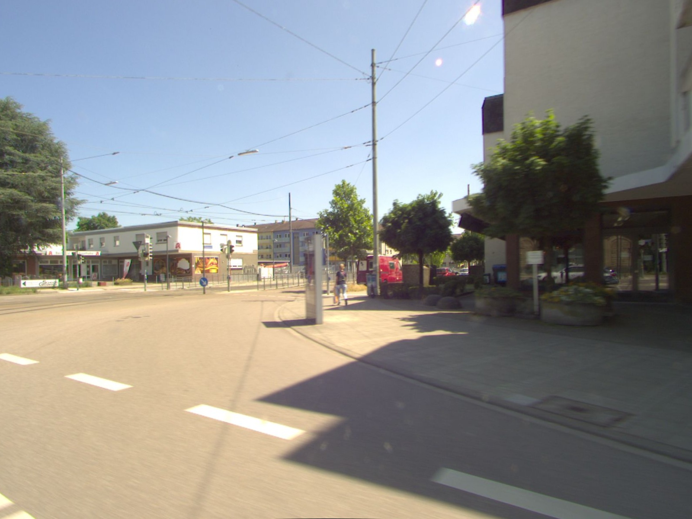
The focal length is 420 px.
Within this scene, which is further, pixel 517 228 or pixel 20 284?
pixel 20 284

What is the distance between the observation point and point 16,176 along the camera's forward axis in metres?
39.8

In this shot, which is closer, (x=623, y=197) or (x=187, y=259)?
(x=623, y=197)

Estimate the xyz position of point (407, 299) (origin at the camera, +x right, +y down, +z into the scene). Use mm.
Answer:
(2569, 1658, 18077)

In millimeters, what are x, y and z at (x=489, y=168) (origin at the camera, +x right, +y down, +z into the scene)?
(3893, -2361, 11771)

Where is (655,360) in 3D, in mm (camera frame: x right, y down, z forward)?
(4588, 1440, 6509)

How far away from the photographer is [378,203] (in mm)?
21868

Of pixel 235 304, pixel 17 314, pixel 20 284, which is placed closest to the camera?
pixel 17 314

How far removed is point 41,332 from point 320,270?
24.0 ft

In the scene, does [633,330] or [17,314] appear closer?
[633,330]

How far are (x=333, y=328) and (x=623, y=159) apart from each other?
10.9m

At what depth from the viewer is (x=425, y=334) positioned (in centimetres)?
933

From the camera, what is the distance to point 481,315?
37.7 ft

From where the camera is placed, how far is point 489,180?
1175 cm

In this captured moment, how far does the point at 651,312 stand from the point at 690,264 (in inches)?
109

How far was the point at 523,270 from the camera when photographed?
1936cm

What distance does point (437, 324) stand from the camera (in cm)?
1044

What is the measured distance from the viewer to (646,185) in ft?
37.9

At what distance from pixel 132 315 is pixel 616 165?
16886 millimetres

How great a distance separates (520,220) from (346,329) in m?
4.73

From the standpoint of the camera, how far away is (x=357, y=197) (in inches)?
1160

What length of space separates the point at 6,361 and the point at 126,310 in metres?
9.73

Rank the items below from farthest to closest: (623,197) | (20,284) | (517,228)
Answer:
1. (20,284)
2. (623,197)
3. (517,228)
